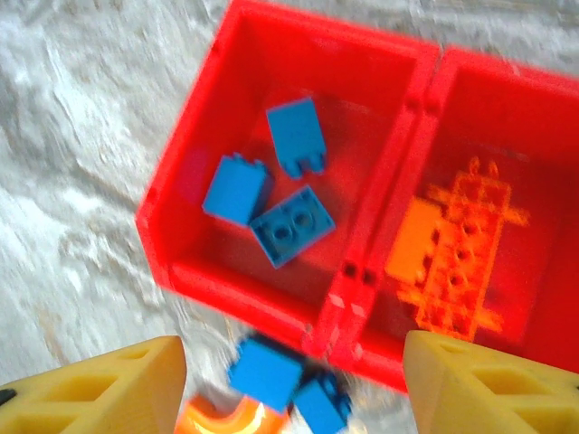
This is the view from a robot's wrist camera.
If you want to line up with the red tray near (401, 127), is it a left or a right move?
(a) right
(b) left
a
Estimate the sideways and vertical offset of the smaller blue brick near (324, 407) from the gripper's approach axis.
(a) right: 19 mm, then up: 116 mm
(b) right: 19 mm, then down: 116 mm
b
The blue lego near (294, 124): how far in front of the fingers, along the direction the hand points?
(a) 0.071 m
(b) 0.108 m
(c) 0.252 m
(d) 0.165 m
d
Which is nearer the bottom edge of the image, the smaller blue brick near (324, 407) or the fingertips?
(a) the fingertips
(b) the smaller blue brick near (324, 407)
b
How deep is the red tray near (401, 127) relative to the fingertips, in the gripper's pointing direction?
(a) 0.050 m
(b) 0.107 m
b
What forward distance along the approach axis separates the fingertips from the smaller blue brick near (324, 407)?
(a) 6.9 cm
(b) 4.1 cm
a
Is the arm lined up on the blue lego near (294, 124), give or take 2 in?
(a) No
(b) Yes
b
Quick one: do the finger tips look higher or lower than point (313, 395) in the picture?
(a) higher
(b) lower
a
